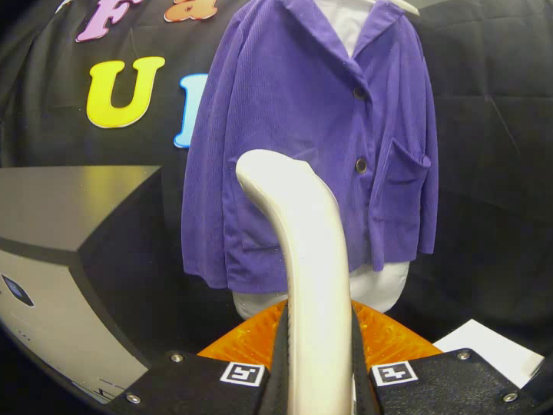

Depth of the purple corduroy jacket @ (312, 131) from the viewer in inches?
About 12.9 inches.
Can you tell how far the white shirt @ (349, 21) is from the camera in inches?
About 11.7 inches.
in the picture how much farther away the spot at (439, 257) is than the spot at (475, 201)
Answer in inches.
About 5.9 inches.
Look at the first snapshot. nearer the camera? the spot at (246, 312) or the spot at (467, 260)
The spot at (246, 312).
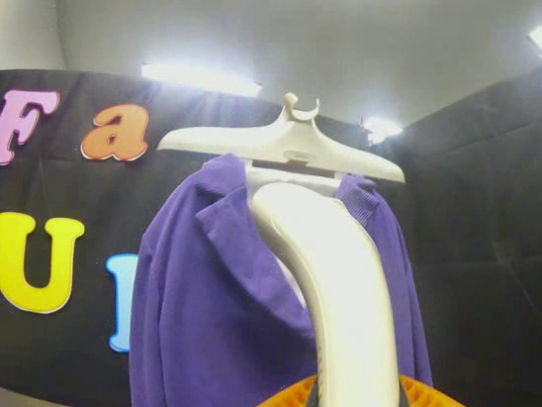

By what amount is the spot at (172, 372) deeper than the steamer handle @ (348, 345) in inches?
About 7.4 inches.
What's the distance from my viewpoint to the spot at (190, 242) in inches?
About 13.8 inches.
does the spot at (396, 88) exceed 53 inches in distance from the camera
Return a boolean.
True
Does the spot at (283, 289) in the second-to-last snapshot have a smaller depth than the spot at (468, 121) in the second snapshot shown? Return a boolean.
True
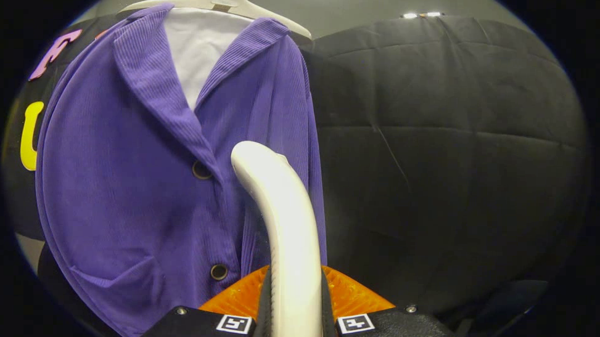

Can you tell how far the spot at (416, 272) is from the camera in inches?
About 17.8 inches.
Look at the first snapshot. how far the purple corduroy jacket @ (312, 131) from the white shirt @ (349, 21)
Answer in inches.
About 9.8 inches.
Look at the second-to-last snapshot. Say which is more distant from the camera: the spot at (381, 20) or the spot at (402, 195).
The spot at (381, 20).
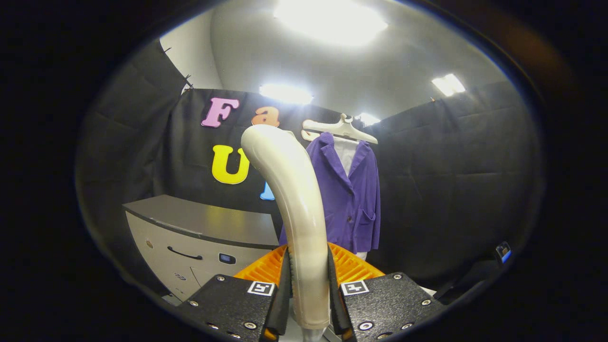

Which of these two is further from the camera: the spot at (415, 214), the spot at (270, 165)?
The spot at (415, 214).
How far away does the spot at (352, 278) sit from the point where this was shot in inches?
About 3.1 inches.
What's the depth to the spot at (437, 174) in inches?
About 25.4 inches.
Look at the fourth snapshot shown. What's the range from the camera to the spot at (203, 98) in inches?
About 31.7 inches.
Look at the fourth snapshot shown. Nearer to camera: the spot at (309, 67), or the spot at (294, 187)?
The spot at (294, 187).
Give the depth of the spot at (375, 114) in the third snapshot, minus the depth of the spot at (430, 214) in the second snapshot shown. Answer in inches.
-12.5 inches.
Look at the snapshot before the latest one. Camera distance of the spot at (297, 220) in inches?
About 4.7 inches.
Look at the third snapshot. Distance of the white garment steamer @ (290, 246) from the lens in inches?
About 4.3 inches.
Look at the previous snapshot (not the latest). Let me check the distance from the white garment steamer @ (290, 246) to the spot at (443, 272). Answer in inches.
About 22.9 inches.
